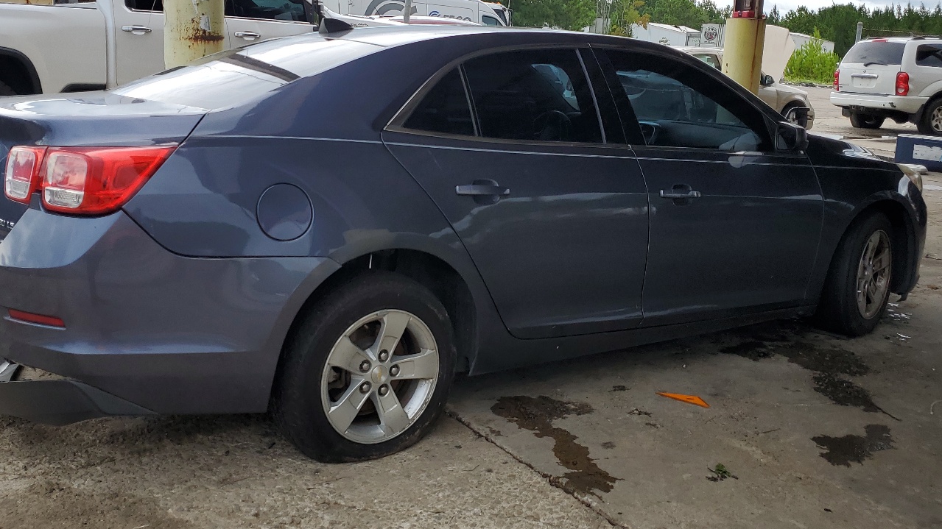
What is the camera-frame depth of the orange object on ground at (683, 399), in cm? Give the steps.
Edges: (656, 392), (709, 406)
Real span parallel to the image plane ≈ 23.2 cm
Span in pixels = sqrt((709 - 656)^2 + (406 - 392)^2) = 55 px
Focal length ≈ 970 px
Depth = focal length * real span / span in pixels = 970 * 23.2 / 55 = 409.2 cm
